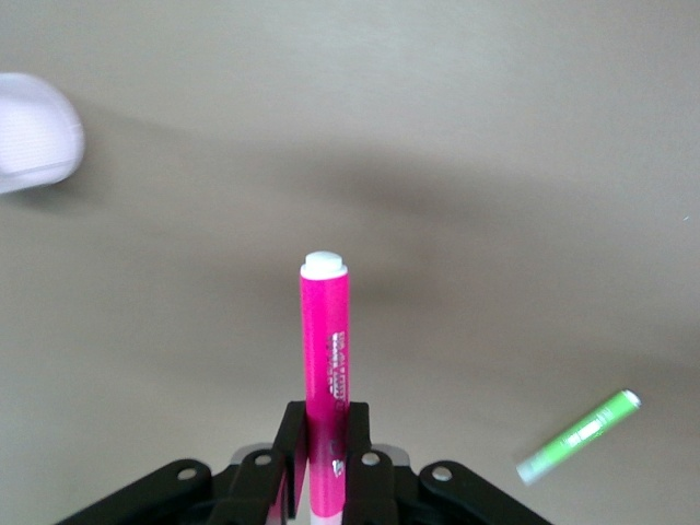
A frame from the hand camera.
Prompt: How far does the camera sit from the point at (x=610, y=177)?
Response: 307 millimetres

Prompt: Is the separation between the point at (x=388, y=391) and the camera under 300 millimetres?
Response: no

Prompt: How far off is the point at (x=324, y=356) from whoever took this picture?
Response: 134 millimetres

Prompt: What is the direct line distance between the point at (x=324, y=356) and the point at (x=625, y=286)?
Response: 305 millimetres

